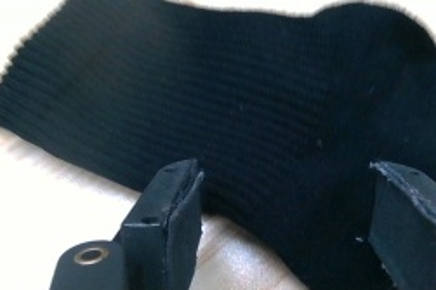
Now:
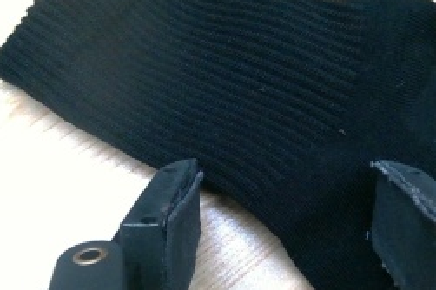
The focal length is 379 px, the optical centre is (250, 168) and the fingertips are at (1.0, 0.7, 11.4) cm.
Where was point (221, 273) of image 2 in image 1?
[219, 282]
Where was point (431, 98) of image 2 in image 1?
[403, 101]
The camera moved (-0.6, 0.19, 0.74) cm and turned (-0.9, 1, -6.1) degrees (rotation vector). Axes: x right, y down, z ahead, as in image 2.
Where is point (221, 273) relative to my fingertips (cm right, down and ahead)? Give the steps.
Same point in image 1: (219, 282)
Lens distortion: small
Corrected for the turn = (219, 282) rotated by (0.9, -1, 6.1) degrees = (201, 271)
Shift in x = 201 - 221 = -20 px
Pixels from centre = 201 - 250 = -49 px
Depth = (focal length · move right - pixels from centre · move ahead) / shift = (379 · (-0.6) - (-49) · 0.74) / (-20) = (-227.4 - (-36.26)) / (-20) = -191.14 / (-20) = 9.6 cm
Right of the camera = (x - centre x) · depth / focal length = (221 - 250) · 9.6 / 379 = -0.7 cm
Down from the camera = (y - centre y) · depth / focal length = (273 - 168) · 9.6 / 379 = 2.7 cm
Offset = (right, down, depth) - fingertips = (-0.7, 2.7, 9.6) - (1.0, 0.7, 11.4) = (-1.7, 2.0, -1.8) cm
Between the fingers? maybe
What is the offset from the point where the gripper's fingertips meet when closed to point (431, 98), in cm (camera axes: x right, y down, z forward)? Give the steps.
Same point in image 1: (403, 101)
Lens distortion: small
Corrected for the turn = (403, 101) rotated by (0.9, -1, 6.1) degrees = (402, 112)
Shift in x = 402 - 431 = -29 px
Pixels from centre = 402 - 250 = 152 px
Depth = (focal length · move right - pixels from centre · move ahead) / shift = (379 · (-0.6) - 152 · 0.74) / (-29) = (-227.4 - 112.48) / (-29) = -339.88 / (-29) = 11.7 cm
Right of the camera = (x - centre x) · depth / focal length = (431 - 250) · 11.7 / 379 = 5.6 cm
Down from the camera = (y - centre y) · depth / focal length = (98 - 168) · 11.7 / 379 = -2.2 cm
Offset = (right, down, depth) - fingertips = (5.6, -2.2, 11.7) - (1.0, 0.7, 11.4) = (4.6, -2.9, 0.3) cm
Between the fingers? no
